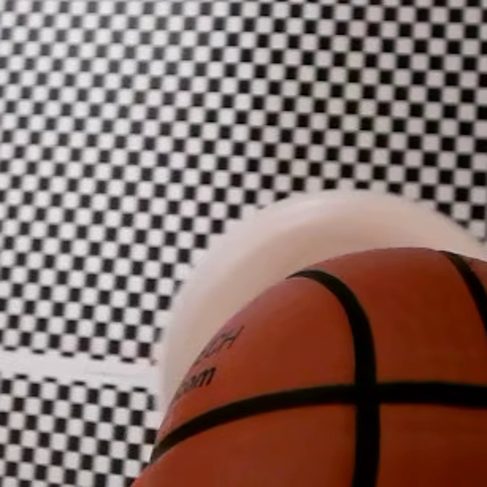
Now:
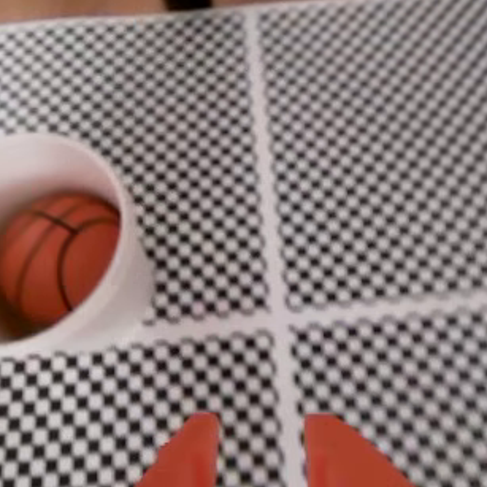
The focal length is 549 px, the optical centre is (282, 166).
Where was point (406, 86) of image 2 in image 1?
out of view
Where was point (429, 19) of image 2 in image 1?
out of view
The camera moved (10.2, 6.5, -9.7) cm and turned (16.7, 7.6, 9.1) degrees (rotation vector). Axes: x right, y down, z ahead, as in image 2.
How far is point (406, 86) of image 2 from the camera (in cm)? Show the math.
In image 1: out of view, so can't triangulate
Depth ≈ 34.4 cm
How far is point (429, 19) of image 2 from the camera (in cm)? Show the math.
In image 1: out of view, so can't triangulate
Depth ≈ 35.9 cm
